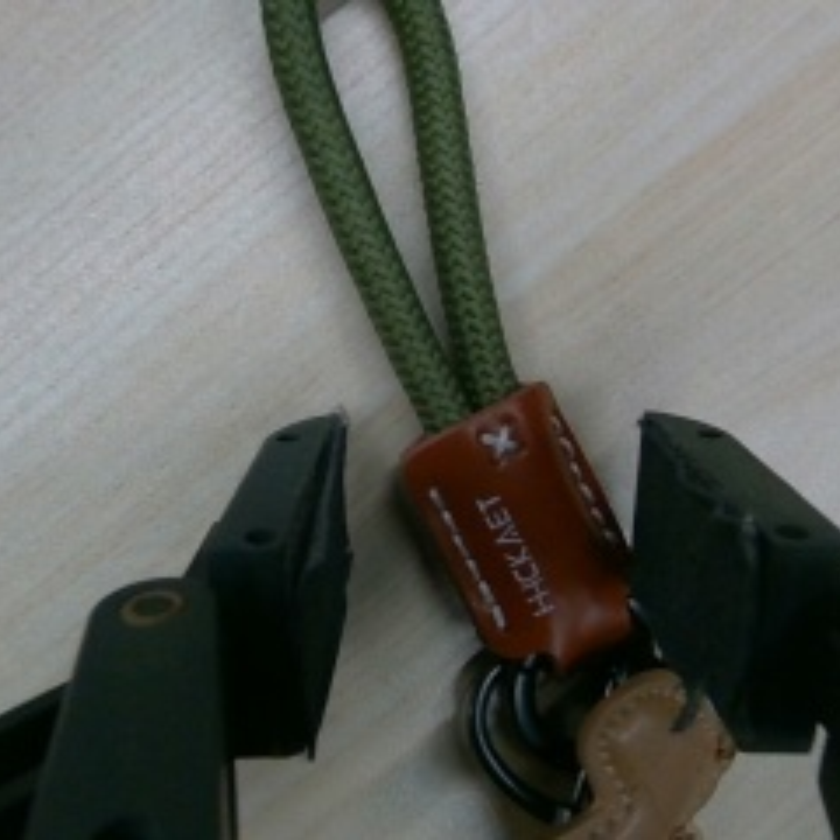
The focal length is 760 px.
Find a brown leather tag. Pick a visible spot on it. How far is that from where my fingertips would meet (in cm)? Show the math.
Where the fingertips would meet: at (495, 470), depth: about 11.4 cm
Brown leather tag: at (498, 477), depth: about 10.0 cm
Forward = object depth - fingertip depth = 10.0 - 11.4 = -1.4 cm
Right of the fingertips: about -0.1 cm
Down from the fingertips: about 0.0 cm
Distance = sqrt(forward^2 + right^2 + down^2) = sqrt((-1.4)^2 + (-0.1)^2 + 0.0^2) = 1.4 cm
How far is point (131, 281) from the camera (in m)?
0.101
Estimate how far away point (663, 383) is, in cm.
11.3
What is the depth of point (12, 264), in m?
0.099
